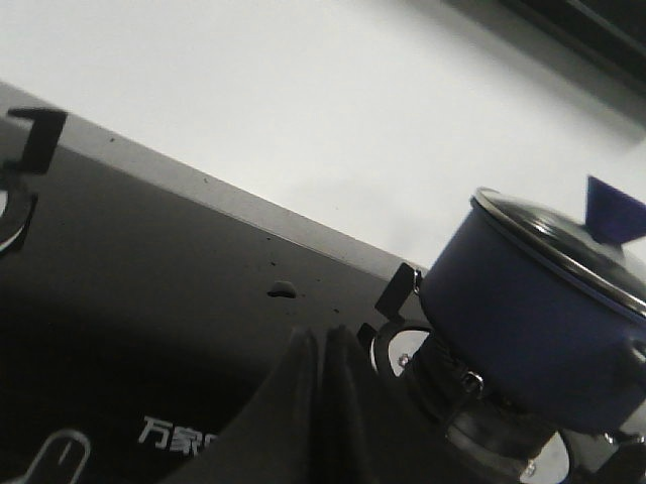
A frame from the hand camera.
How far does point 602,36 lie from the point of view of this shot (cm)?
Answer: approximately 48.3 centimetres
How far does point 186,174 lie from the point of view of this shot (cm)?
Answer: approximately 52.5 centimetres
How far does point 346,447 lie from the point of view of this shot (cm)?
Answer: approximately 7.3 centimetres
How far does point 583,253 lie from the point of view of this shot (cm)?
Answer: approximately 29.0 centimetres
How far does point 211,93 lie from the point of view of this shot (cm)?
Answer: approximately 52.2 centimetres
How far does point 184,45 lie from the point of view of this shot (cm)?
Answer: approximately 50.0 centimetres
Judging from the image, how far is point 551,53 from point 346,447 (cm)?
Answer: approximately 57.6 centimetres
Report the point-to-point distance between point 186,174 and point 602,36. (Unit: cm)
Answer: approximately 43.4 centimetres
